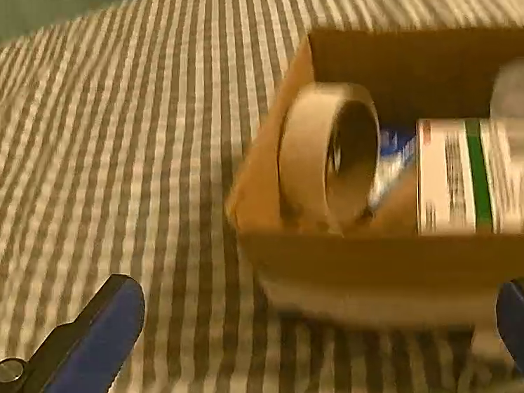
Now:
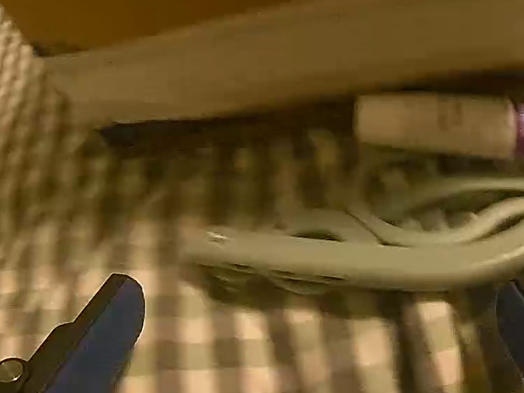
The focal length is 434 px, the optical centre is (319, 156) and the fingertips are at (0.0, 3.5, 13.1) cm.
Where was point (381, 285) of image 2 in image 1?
out of view
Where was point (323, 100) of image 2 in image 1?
[452, 329]
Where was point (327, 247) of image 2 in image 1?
out of view
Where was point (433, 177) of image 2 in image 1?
[508, 377]
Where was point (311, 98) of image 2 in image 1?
[445, 327]
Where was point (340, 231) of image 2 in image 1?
out of view
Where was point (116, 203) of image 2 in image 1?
[294, 368]
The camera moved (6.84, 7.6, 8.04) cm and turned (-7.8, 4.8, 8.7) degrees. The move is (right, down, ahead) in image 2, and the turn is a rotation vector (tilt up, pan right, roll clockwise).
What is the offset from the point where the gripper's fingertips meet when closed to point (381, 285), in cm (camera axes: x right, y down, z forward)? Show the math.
Same point in image 1: out of view, so can't triangulate
Depth ≈ 11.7 cm
Right of the camera ≈ 1.8 cm
Down from the camera ≈ 3.6 cm
Offset = (right, down, depth) - fingertips = (1.8, 3.6, 11.7) - (0.0, 3.5, 13.1) = (1.8, 0.1, -1.4) cm
Is that point where the fingertips would close? yes
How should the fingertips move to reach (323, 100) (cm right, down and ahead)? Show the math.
Same point in image 1: (452, 329)
Lens distortion: too large to triangulate
Depth ≈ 13.8 cm
Right of the camera = (x - centre x) × depth / focal length = (323 - 319) × 13.8 / 434 = 0.1 cm
Down from the camera = (y - centre y) × depth / focal length = (100 - 156) × 13.8 / 434 = -1.8 cm
Offset = (right, down, depth) - fingertips = (0.1, -1.8, 13.8) - (0.0, 3.5, 13.1) = (0.1, -5.3, 0.7) cm
Is that point where the fingertips would close? no
